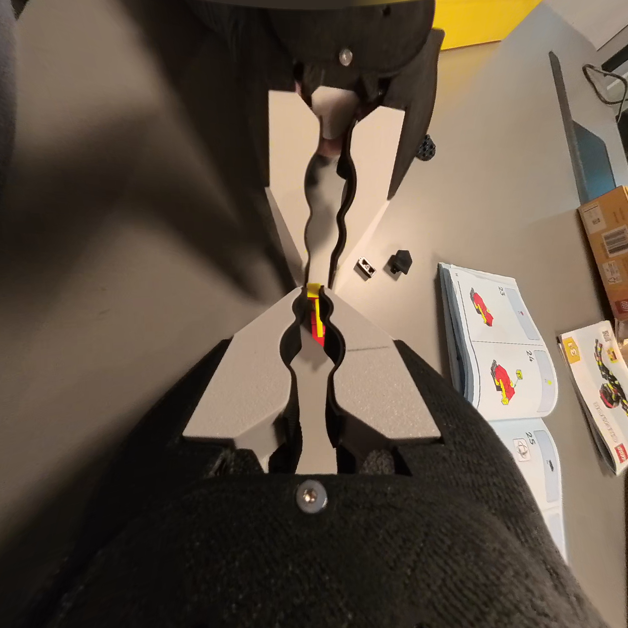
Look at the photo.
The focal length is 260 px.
Let me know the depth of pixel (137, 41). About 18.2 centimetres.
What distance is pixel (241, 360) from the camera at? About 8.7 centimetres.
What is the range offset of pixel (540, 216) behind pixel (163, 84)? About 13.8 centimetres.
